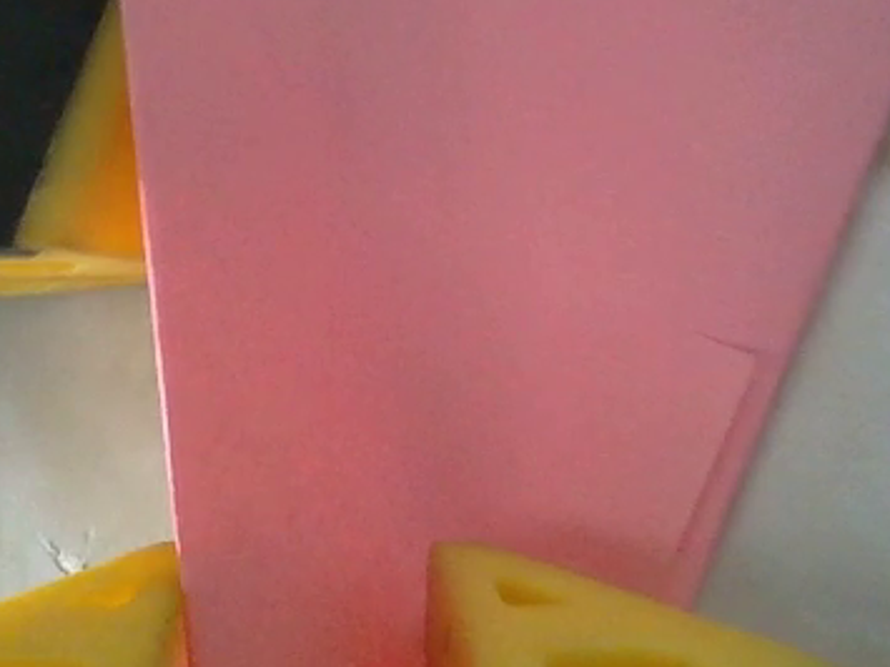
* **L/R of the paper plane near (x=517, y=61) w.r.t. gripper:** right
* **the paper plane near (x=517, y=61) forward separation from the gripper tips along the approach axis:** 48 millimeters
